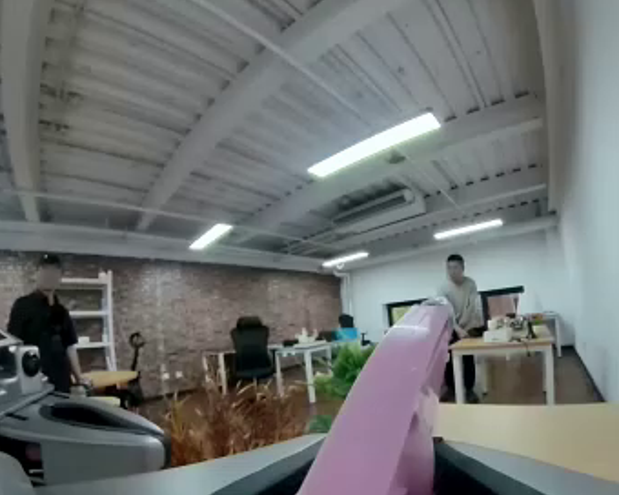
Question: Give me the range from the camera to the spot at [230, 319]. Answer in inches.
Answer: 231.5

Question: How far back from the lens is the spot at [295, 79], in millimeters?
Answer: 2293

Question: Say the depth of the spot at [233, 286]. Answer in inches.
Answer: 243.4

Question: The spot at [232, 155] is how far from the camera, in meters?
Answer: 3.344

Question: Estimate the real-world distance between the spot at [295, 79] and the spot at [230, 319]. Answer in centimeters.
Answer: 487.6

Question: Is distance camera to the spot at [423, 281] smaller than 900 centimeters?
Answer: Yes.

